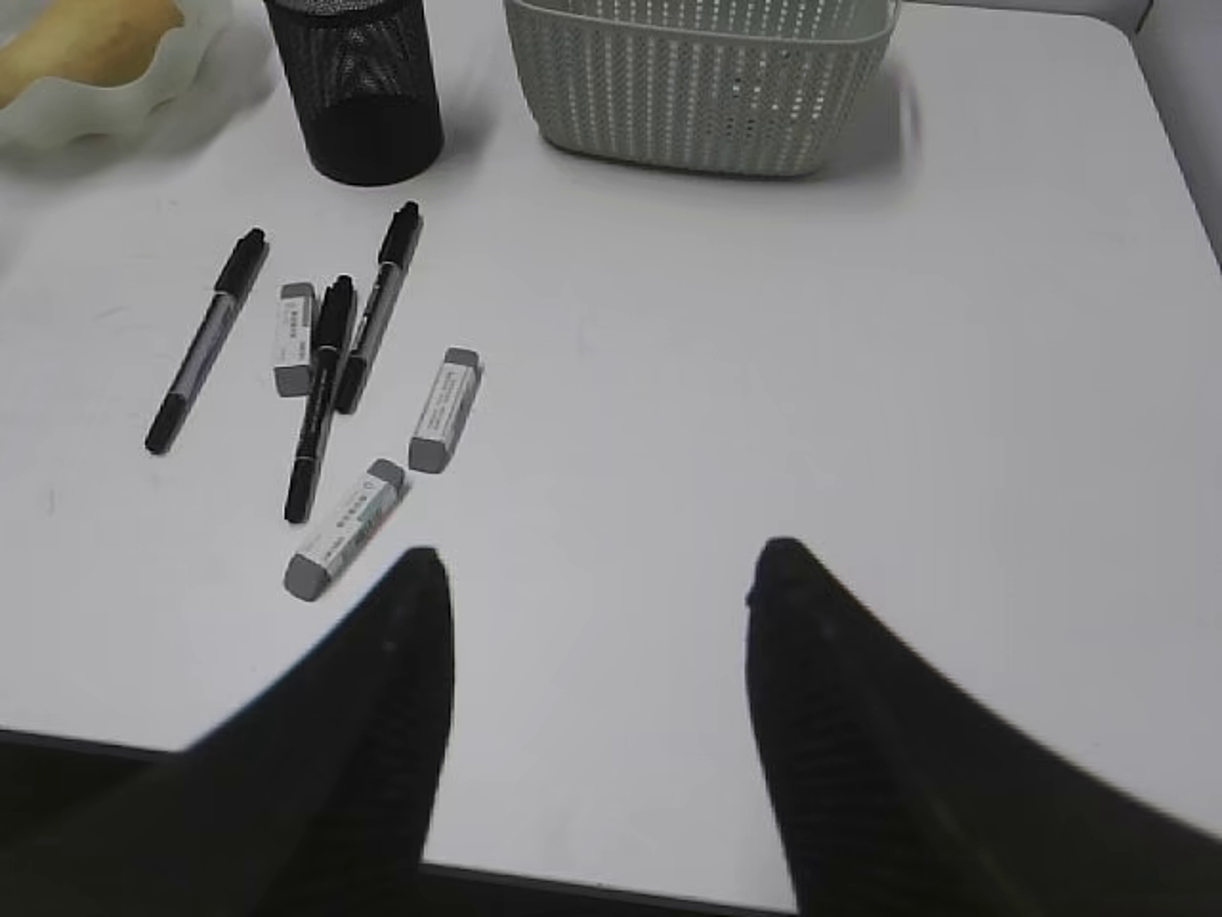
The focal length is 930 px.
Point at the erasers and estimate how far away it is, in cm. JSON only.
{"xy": [442, 409], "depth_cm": 39.8}
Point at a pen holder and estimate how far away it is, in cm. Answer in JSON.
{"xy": [354, 86], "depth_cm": 45.6}
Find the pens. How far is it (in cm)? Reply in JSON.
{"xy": [201, 344], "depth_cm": 42.4}
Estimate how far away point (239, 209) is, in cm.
48.6
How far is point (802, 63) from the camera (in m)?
0.441
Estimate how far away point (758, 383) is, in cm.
42.1
